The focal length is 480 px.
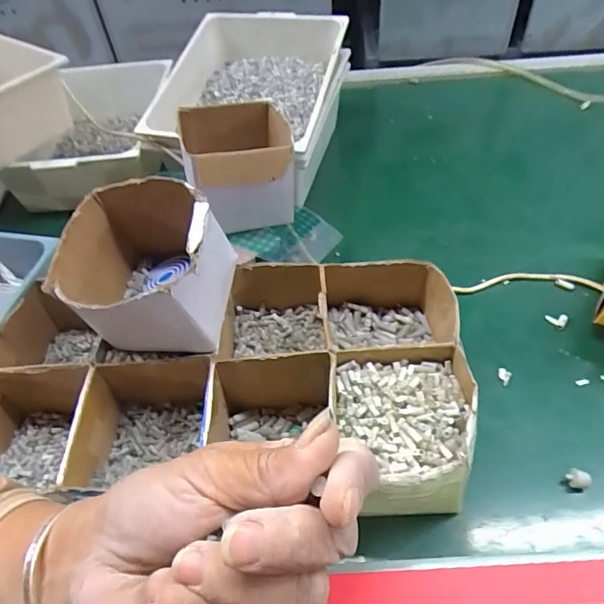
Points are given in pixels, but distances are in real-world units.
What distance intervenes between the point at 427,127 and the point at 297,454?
3.357ft

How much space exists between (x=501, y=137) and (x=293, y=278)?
69.0 centimetres

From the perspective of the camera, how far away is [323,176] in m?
1.035

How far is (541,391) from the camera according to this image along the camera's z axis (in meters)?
0.588

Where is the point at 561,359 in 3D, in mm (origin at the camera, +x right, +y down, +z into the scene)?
(332, 74, 607)

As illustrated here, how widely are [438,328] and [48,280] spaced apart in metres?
0.418

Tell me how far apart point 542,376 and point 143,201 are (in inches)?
20.51

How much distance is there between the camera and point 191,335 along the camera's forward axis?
478 millimetres

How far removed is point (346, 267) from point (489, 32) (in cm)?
89.0

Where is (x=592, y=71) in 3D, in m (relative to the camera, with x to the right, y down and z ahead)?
(0.601, -0.477, 0.984)

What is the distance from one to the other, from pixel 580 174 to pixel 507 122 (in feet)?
0.718

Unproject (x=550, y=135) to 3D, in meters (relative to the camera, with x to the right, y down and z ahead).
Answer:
(0.512, -0.343, 0.982)

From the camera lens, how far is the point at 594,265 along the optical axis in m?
0.686

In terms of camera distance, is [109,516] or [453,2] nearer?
[109,516]

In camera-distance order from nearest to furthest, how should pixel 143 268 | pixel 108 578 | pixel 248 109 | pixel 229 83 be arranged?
pixel 108 578
pixel 143 268
pixel 248 109
pixel 229 83

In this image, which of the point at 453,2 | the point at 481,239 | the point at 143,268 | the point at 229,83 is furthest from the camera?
the point at 453,2

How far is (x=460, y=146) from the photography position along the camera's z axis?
104.3 centimetres

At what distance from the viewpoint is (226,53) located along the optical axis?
964 millimetres

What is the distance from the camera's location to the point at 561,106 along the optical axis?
3.063 ft

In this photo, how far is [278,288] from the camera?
0.611m

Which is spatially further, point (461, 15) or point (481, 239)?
point (461, 15)

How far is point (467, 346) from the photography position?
62.5cm

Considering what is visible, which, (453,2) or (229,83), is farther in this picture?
(453,2)
